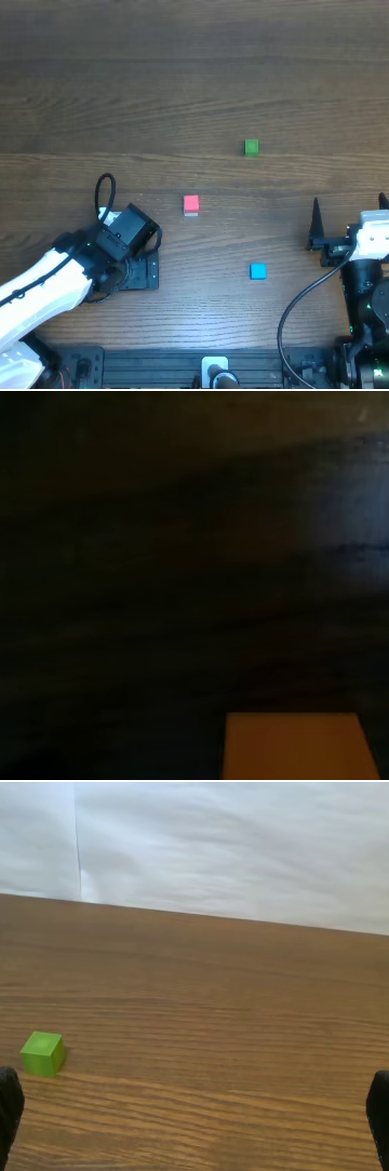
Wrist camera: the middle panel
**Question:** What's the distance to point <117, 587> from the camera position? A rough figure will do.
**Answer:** I'd estimate 4 in.

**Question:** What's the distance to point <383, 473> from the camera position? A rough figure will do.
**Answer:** I'd estimate 3 in.

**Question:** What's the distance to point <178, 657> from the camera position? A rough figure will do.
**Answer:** I'd estimate 4 in.

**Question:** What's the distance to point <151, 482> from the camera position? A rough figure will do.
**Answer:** I'd estimate 3 in.

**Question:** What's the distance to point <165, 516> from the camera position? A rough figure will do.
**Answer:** I'd estimate 3 in.

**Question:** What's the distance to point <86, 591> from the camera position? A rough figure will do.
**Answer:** I'd estimate 4 in.

